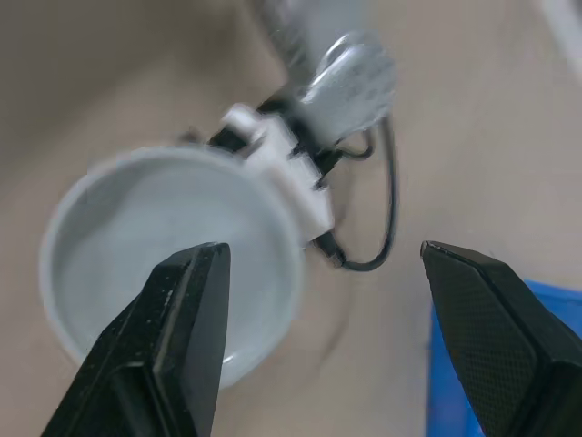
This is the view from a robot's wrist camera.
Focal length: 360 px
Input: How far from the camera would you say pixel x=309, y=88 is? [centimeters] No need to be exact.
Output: Relative to the camera, pixel x=309, y=88 sits at a depth of 18 cm.
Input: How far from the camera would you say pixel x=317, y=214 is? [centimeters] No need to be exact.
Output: Relative to the camera, pixel x=317, y=214 sits at a depth of 17 cm.
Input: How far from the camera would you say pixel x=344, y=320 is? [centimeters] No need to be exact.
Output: Relative to the camera, pixel x=344, y=320 sits at a depth of 31 cm.
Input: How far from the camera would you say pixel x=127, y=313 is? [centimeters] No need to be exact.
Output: Relative to the camera, pixel x=127, y=313 sits at a depth of 6 cm.
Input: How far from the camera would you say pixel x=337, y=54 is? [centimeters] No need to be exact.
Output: Relative to the camera, pixel x=337, y=54 sits at a depth of 19 cm.
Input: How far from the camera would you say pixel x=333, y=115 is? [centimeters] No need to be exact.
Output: Relative to the camera, pixel x=333, y=115 sits at a depth of 19 cm.
